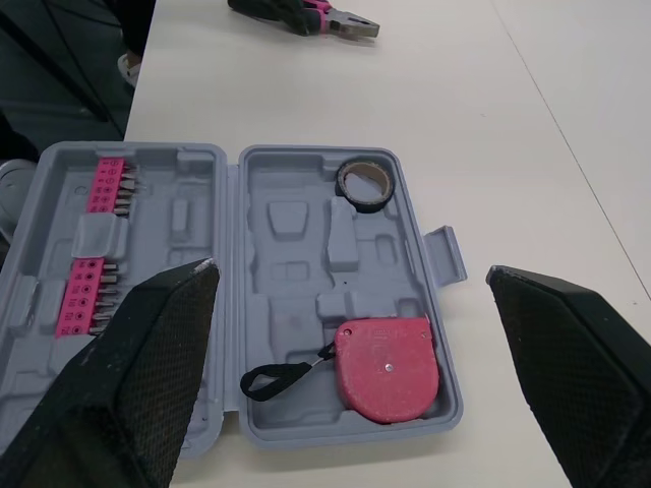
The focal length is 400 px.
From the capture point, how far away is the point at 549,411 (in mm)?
76

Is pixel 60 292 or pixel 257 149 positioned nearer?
pixel 60 292

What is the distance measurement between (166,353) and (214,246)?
0.181m

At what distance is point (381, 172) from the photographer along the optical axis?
11.84 inches

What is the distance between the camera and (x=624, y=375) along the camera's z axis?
59mm

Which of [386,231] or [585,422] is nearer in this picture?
[585,422]

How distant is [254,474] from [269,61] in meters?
0.337

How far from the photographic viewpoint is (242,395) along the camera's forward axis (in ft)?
0.670

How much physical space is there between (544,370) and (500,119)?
1.185 feet

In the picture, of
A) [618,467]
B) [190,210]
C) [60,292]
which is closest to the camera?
[618,467]

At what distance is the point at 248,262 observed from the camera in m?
0.249

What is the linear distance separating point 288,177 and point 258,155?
0.027 m

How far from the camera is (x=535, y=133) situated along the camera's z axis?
15.04 inches

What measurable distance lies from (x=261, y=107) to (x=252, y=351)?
0.212m

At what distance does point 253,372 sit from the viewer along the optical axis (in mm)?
205

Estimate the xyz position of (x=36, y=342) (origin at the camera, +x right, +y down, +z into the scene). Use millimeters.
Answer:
(-154, 51, 208)

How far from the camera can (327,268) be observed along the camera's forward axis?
0.853 feet

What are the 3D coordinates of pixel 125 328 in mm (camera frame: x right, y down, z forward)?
(-32, 13, 63)

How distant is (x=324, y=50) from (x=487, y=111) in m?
0.171

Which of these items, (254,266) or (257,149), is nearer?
(254,266)

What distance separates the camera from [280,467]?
205mm

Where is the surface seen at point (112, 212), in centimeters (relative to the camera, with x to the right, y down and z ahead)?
(-13.4, -2.0, 24.6)

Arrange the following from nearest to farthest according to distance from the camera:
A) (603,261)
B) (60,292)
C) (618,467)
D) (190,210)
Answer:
1. (618,467)
2. (60,292)
3. (190,210)
4. (603,261)
